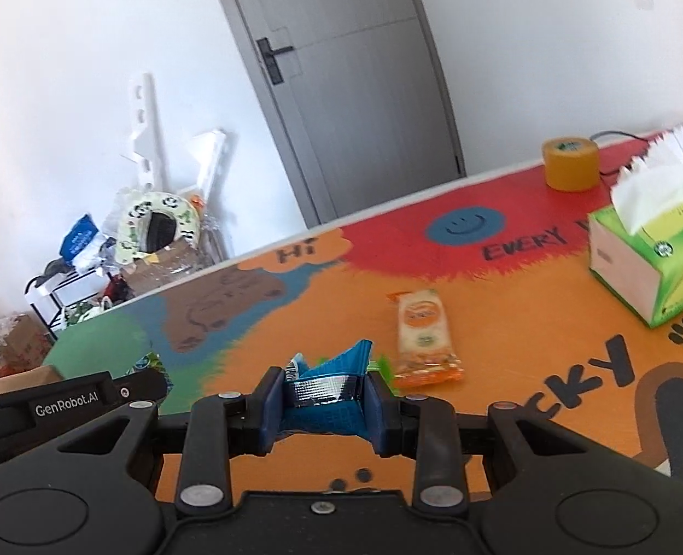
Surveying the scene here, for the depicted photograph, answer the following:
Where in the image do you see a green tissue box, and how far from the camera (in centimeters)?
[667, 265], 21.5 centimeters

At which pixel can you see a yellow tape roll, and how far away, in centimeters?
(571, 164), 43.6 centimeters

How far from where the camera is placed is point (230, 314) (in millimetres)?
452

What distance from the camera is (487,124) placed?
1.516 m

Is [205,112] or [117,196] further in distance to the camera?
[205,112]

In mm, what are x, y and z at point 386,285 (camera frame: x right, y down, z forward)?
(45, 8, 407)

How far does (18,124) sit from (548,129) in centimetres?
236.9

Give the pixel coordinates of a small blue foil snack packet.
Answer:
(328, 385)

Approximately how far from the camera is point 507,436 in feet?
0.249

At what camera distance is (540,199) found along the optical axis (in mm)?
457

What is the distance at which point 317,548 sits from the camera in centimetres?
4.6

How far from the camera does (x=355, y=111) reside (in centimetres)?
180.0

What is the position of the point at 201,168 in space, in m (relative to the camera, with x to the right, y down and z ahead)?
(-0.635, -0.499, 1.747)

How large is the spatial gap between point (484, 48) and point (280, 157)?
1.043m

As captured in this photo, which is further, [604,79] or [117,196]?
[117,196]

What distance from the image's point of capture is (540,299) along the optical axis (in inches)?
12.54

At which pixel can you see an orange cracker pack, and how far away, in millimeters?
[424, 333], 298 millimeters

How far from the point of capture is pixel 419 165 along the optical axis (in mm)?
1971

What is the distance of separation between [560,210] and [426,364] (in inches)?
11.00

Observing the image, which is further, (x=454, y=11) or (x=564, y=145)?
(x=454, y=11)

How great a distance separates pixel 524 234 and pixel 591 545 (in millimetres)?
408
